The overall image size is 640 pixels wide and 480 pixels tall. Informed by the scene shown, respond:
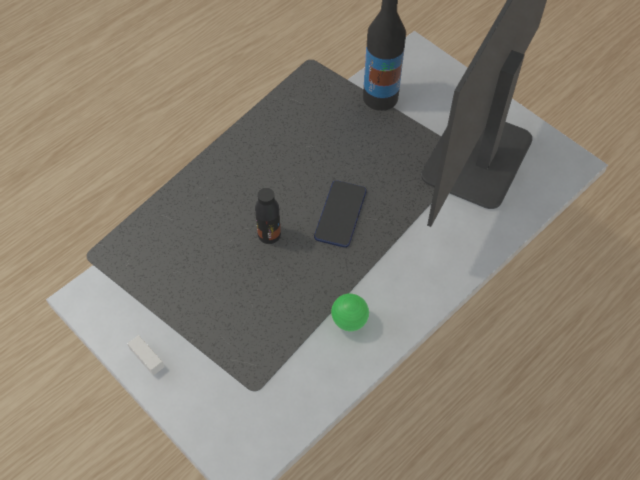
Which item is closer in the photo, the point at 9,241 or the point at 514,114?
the point at 514,114

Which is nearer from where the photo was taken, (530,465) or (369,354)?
(369,354)

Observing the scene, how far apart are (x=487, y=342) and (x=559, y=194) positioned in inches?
26.99

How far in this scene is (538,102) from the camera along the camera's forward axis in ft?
8.889

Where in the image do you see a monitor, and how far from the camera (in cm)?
(489,109), 155.6 cm

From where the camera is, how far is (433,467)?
2.071 m

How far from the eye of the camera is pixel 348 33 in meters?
2.871

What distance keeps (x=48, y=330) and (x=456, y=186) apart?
3.980 feet

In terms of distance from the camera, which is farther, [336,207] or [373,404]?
[373,404]

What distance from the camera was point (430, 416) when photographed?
7.026ft

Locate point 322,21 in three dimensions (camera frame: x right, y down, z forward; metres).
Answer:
(0.009, -0.749, 2.902)

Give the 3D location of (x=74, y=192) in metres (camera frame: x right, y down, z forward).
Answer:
(-0.728, -0.141, 2.509)

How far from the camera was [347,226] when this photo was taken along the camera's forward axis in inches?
63.60

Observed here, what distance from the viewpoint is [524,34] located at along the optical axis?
1.581 m

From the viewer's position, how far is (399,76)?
1721mm

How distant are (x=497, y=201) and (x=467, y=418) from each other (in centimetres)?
72.1

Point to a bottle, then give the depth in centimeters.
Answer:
(267, 217), 152.7 centimeters

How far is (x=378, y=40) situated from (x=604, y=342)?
1.116 m

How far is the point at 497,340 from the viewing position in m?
2.257
